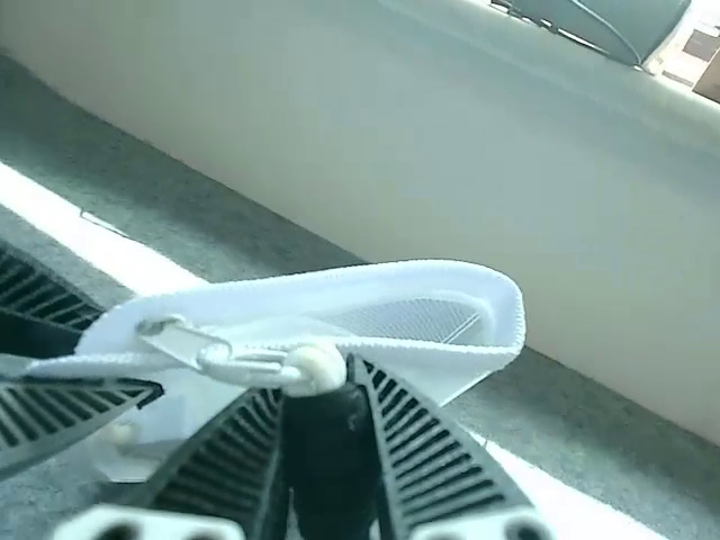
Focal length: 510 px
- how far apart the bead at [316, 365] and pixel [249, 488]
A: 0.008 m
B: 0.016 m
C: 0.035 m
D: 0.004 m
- C
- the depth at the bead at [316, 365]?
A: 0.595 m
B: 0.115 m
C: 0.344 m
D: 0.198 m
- B
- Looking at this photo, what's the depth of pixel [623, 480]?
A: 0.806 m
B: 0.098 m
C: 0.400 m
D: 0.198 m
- C
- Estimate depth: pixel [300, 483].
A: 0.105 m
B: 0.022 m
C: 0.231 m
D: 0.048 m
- A
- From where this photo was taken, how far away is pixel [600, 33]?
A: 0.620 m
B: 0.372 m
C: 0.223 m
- B
